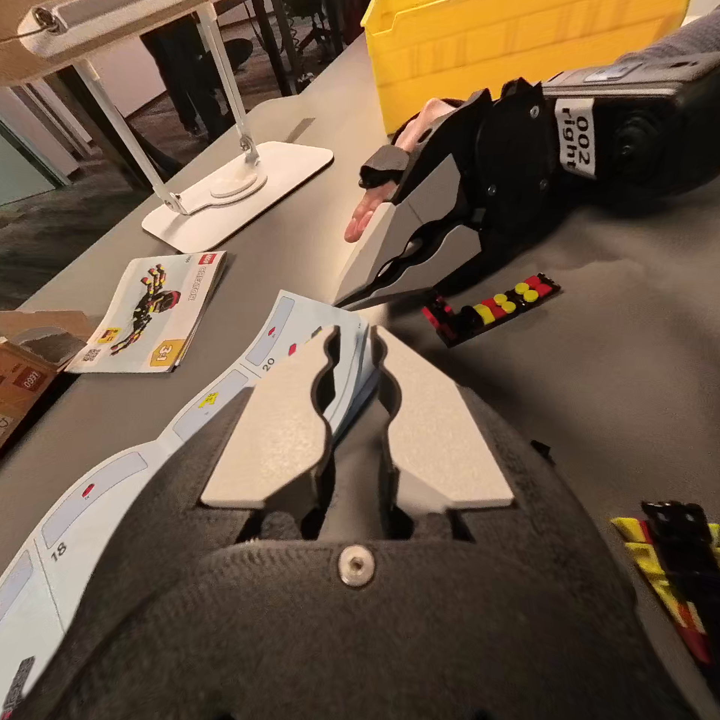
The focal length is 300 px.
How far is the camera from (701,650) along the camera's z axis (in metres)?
0.098

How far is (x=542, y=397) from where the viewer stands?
0.163 metres

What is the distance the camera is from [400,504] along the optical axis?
0.254 ft

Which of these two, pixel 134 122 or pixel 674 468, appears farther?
pixel 134 122

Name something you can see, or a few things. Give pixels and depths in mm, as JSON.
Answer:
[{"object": "black lego strip", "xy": [491, 309], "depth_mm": 190}, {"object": "booklet", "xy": [218, 393], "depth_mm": 200}]

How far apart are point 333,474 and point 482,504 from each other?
0.308 ft

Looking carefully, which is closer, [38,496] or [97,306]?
[38,496]

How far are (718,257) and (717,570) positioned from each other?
7.43 inches

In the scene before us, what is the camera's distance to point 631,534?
0.119m

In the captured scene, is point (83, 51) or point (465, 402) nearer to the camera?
point (465, 402)

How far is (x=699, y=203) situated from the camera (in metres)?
0.215

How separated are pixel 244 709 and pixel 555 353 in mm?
194

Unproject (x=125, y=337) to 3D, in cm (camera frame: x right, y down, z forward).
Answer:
(-20.2, -2.0, 26.1)

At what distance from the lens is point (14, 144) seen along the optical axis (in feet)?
8.770

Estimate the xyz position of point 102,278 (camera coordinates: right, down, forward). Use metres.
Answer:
(-0.286, -0.091, 0.335)

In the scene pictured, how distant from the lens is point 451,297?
0.215 m

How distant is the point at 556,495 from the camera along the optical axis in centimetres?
6.5

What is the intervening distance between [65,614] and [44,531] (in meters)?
0.047
